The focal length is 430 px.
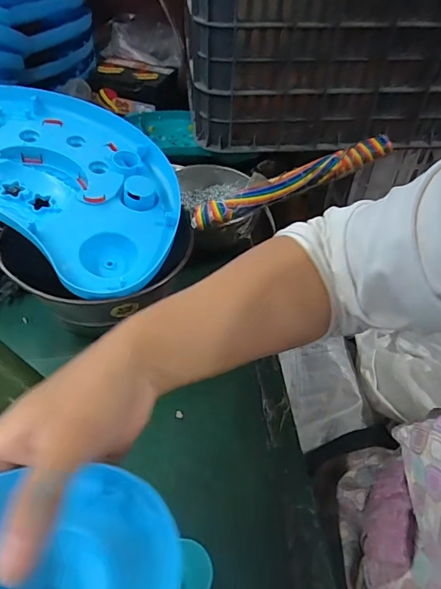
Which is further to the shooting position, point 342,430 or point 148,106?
point 148,106

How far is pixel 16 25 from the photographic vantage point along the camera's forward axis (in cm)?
59.5

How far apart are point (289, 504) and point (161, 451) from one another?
0.376ft

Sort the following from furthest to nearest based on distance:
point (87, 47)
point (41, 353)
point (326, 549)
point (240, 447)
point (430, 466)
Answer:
point (87, 47) > point (41, 353) > point (240, 447) > point (326, 549) > point (430, 466)

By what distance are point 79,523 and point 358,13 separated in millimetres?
584

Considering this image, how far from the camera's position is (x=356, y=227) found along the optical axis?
320mm

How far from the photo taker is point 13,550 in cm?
18.4

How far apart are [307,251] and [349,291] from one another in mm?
46

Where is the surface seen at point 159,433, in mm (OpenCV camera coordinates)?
(-55, 124, 391)

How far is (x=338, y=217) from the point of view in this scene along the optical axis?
34.7cm

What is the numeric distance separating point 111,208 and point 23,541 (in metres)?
0.331

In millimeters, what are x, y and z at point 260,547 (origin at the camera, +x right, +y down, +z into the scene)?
(30, 189, 332)

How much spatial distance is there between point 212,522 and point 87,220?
0.301 metres

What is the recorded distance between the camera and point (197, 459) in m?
0.380

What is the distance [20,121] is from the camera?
1.595 feet

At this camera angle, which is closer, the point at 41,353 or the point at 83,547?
the point at 83,547

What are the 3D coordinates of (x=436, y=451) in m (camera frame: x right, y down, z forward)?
(0.111, 0.080, 0.224)

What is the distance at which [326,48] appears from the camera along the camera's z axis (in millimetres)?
538

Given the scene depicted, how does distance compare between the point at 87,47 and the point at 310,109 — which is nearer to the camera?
the point at 310,109

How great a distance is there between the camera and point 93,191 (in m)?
0.472

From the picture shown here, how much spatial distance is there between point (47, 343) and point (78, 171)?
19.4cm

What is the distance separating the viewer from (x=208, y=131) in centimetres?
62.8

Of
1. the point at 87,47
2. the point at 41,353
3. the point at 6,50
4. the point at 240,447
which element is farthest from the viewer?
the point at 87,47
